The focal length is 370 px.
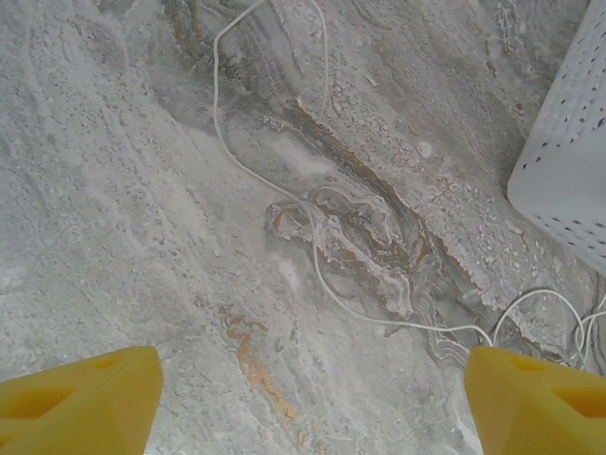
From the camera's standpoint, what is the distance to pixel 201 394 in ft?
0.606

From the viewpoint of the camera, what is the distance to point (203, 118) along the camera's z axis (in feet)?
0.642

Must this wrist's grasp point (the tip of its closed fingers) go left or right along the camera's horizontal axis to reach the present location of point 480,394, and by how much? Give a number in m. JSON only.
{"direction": "right", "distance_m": 0.039}

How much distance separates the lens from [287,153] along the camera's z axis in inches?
8.15

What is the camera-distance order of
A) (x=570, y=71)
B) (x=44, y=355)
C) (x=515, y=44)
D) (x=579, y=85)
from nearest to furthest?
(x=44, y=355), (x=579, y=85), (x=570, y=71), (x=515, y=44)

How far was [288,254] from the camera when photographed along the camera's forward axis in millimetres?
203

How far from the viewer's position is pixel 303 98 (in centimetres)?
21.2

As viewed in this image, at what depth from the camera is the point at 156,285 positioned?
7.20 inches

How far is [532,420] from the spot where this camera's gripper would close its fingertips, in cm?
4.7

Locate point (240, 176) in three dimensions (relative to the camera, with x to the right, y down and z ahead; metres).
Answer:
(-0.036, -0.027, 0.199)

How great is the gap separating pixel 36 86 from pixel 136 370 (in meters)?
0.164

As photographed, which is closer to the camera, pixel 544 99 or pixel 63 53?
pixel 63 53

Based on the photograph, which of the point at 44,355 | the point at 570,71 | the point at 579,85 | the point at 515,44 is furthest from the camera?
the point at 515,44

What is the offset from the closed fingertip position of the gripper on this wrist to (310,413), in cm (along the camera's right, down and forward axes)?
(0.0, 6.5, 10.6)

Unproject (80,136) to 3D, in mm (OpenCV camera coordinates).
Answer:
(-110, -45, 179)

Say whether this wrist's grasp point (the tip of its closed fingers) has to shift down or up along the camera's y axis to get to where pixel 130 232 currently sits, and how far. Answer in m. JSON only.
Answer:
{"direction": "up", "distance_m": 0.033}

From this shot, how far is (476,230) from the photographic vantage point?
23.8 centimetres

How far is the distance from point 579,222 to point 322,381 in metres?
0.161

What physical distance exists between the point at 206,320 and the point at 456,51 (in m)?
0.230

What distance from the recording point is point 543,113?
0.244 m

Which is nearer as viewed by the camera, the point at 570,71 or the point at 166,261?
the point at 166,261

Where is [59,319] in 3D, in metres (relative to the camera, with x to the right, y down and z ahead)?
(-0.115, 0.042, 0.170)

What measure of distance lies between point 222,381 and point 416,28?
0.240m

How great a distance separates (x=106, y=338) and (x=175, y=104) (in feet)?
0.397

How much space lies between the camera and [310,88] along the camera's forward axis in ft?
0.702

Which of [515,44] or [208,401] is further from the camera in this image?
[515,44]

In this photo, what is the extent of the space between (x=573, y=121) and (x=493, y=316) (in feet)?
0.400
